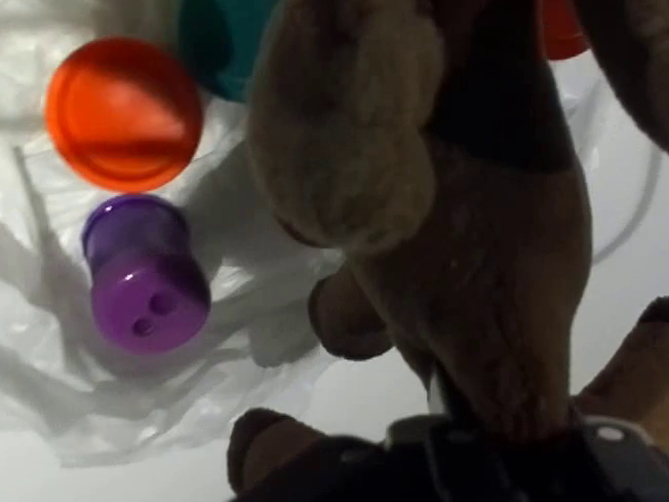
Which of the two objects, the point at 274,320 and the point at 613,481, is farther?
the point at 274,320

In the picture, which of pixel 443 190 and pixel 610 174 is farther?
pixel 610 174

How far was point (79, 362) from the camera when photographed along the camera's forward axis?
0.298 meters

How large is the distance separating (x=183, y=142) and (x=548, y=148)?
0.157 metres

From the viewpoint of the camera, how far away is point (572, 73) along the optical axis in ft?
1.089

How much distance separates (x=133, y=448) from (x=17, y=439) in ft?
0.387

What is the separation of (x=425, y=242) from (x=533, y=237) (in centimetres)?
2.0

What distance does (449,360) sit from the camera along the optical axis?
135 mm

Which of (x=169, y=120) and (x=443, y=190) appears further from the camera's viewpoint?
(x=169, y=120)

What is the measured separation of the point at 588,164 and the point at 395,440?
0.316 meters

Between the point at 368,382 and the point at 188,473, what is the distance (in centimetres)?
11.6

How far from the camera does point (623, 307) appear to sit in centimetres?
49.2

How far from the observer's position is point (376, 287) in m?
0.141

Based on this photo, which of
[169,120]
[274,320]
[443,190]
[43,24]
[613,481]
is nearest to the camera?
[613,481]

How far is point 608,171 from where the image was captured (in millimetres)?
422

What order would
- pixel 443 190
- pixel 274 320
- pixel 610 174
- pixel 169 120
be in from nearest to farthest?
pixel 443 190
pixel 169 120
pixel 274 320
pixel 610 174

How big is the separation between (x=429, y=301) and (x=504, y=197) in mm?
23

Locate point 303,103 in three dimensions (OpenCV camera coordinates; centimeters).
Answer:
(-0.5, -2.3, 11.9)

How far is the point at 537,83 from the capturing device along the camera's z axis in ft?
0.454

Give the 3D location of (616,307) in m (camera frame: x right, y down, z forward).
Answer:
(0.185, 0.037, 0.488)

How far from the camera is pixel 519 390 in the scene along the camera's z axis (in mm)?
131

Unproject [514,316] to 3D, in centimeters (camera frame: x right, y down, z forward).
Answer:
(3.2, 1.2, 13.4)

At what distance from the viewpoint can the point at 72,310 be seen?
302 millimetres
